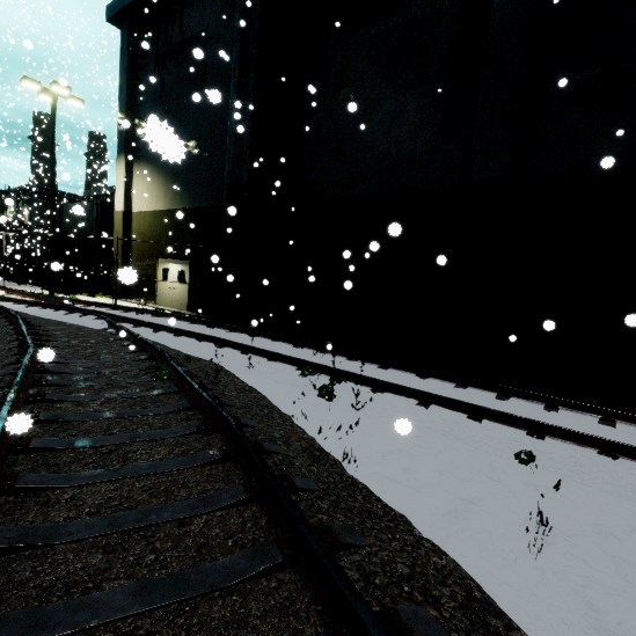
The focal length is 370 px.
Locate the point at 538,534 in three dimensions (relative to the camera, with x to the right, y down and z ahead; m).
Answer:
(1.93, 1.90, 3.14)

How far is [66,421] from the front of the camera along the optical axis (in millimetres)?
4277

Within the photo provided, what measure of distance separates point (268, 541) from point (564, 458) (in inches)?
164

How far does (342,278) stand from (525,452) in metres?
8.89

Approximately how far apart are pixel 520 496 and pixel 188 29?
22.5 metres

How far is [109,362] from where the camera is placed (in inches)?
281

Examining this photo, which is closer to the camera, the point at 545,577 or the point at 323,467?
the point at 545,577

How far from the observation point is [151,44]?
20.0 metres

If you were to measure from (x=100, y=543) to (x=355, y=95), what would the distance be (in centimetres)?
1353

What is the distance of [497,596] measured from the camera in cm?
242

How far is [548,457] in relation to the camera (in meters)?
4.70

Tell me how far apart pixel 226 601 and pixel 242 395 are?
404cm

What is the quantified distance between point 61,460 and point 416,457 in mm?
3763

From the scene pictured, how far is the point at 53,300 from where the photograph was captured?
15.0m

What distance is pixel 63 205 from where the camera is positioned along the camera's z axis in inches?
1280

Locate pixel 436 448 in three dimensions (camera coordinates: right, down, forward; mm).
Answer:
(1558, 1737, 4797)

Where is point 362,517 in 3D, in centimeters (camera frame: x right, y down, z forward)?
(37, 169, 306)

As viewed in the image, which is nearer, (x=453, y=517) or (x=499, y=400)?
(x=453, y=517)

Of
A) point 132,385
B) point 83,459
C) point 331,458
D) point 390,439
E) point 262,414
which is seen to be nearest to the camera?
point 83,459

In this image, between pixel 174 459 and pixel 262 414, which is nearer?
pixel 174 459

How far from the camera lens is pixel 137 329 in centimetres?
1062

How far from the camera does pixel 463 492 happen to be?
373 centimetres

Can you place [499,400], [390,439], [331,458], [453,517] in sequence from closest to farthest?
[453,517] < [331,458] < [390,439] < [499,400]
